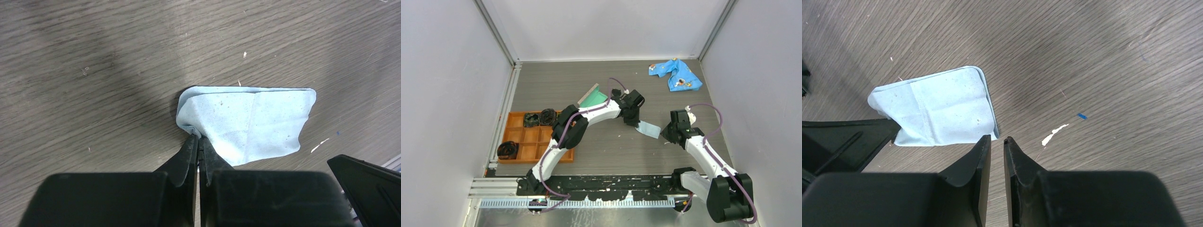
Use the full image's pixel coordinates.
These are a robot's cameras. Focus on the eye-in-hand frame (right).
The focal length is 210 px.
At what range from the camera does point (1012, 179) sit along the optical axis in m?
0.072

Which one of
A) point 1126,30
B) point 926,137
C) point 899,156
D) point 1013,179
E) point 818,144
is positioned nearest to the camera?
point 1013,179

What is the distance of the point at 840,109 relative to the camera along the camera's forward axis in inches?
9.60

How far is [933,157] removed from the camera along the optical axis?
0.733 feet

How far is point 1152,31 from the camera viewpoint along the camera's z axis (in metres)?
0.124

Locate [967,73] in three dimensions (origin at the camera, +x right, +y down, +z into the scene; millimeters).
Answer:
(-27, -36, 174)

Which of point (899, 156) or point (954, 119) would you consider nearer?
point (954, 119)

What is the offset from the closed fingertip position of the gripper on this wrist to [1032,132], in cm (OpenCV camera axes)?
(3.0, -0.4, 2.6)

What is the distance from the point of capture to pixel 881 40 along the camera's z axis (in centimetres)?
19.0

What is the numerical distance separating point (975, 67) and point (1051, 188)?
0.150 m

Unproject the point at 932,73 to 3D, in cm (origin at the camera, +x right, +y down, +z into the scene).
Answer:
(-6.1, -3.8, 18.5)

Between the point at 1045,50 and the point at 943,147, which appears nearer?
the point at 1045,50

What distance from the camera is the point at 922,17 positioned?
168 millimetres

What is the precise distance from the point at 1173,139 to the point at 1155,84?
4.2cm

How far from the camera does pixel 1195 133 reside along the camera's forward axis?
13.7 centimetres

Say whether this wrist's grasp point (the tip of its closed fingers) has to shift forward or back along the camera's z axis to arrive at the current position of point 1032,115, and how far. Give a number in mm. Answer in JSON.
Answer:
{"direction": "forward", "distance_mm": 20}

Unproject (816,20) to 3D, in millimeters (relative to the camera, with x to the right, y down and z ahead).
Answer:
(-187, -98, 206)

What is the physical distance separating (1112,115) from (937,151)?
6.69 inches

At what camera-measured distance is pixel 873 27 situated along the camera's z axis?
0.187 m

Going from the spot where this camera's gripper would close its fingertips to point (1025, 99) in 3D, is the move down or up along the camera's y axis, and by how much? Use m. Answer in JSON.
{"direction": "up", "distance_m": 0.032}

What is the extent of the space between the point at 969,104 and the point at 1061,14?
10.2 cm

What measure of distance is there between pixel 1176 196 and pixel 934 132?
0.213m

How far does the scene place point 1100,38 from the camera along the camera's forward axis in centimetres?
13.4

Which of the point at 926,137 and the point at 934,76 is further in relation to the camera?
the point at 926,137

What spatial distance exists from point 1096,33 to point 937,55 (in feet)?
0.412

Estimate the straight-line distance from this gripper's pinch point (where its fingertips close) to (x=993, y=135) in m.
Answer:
0.038

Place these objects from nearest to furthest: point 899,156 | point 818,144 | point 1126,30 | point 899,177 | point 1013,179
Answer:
point 899,177
point 1013,179
point 1126,30
point 818,144
point 899,156
